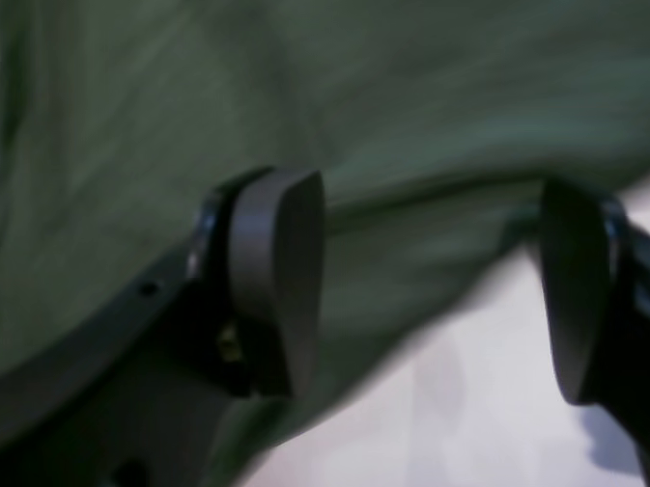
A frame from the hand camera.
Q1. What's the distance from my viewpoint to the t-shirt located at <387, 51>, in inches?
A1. 8.1

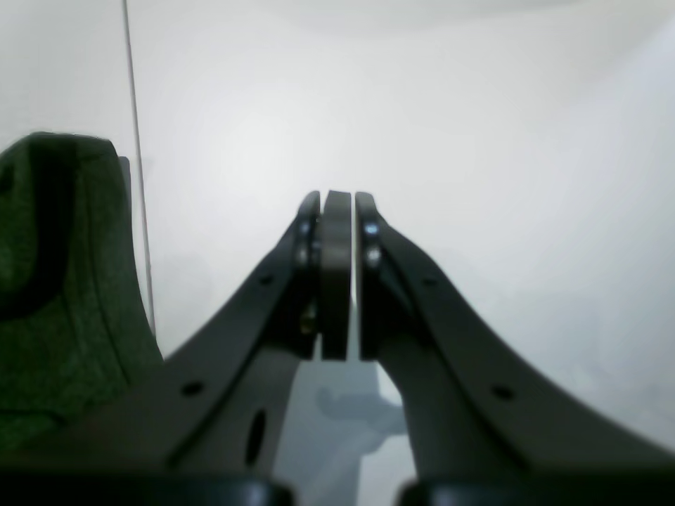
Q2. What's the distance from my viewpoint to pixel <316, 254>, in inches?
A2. 3.8

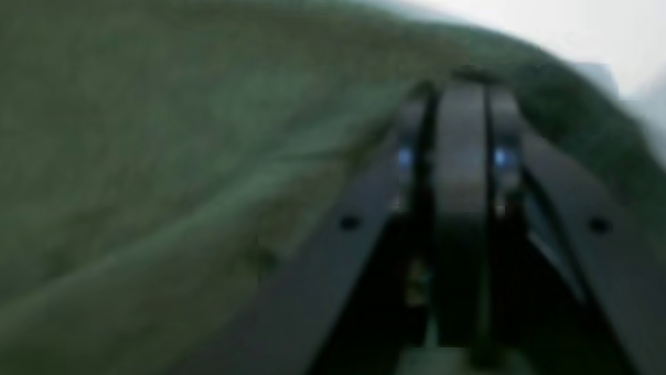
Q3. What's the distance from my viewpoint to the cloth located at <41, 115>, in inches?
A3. 6.1

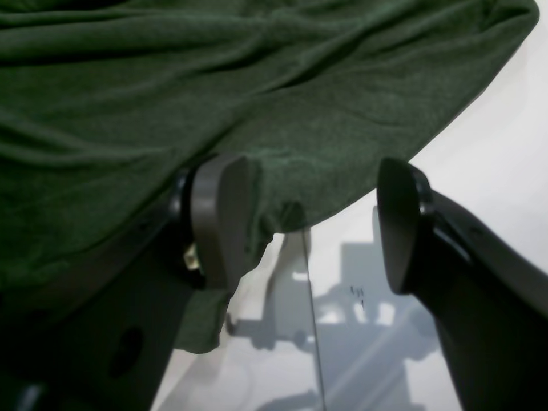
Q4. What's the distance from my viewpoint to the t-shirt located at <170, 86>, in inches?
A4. 9.0

